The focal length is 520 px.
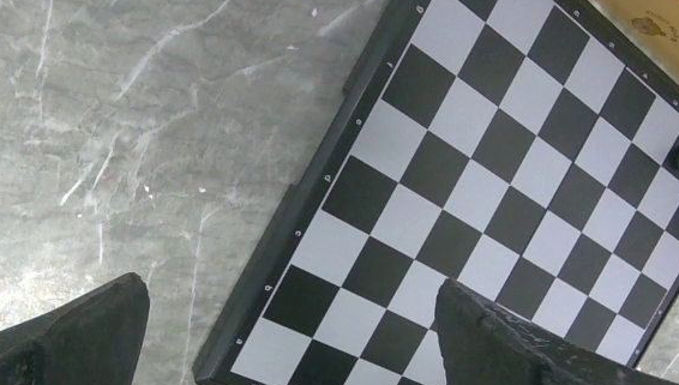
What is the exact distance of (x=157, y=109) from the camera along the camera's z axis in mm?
243

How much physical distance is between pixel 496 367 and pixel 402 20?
201 mm

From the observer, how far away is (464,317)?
0.396 ft

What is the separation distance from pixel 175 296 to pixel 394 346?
0.124 metres

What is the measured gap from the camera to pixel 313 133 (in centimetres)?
27.2

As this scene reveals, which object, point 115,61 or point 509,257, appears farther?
point 509,257

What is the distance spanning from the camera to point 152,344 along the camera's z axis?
0.852ft

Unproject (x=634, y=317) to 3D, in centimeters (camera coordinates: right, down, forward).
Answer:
(19.9, 8.5, 35.5)

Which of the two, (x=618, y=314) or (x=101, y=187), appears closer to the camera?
(x=101, y=187)

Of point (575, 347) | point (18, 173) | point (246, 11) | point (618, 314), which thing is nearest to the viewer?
point (575, 347)

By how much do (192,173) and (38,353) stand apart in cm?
17.4

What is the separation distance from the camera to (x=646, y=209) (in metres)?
0.341

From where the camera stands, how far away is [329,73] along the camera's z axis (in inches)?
10.63

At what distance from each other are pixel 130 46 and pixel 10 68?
5.2cm

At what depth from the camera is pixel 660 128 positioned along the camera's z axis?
1.097ft

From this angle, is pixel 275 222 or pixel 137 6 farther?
pixel 275 222

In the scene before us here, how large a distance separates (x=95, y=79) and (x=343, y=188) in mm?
128

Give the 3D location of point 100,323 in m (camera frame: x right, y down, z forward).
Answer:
(-0.053, 0.029, 0.110)

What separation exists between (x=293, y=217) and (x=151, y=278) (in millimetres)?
78

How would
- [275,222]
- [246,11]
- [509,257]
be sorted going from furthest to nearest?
[509,257] > [275,222] > [246,11]

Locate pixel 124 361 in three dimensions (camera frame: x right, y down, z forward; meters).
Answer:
(-0.054, 0.042, 0.124)

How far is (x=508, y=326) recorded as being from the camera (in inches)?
4.03

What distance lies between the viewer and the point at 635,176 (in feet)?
1.093
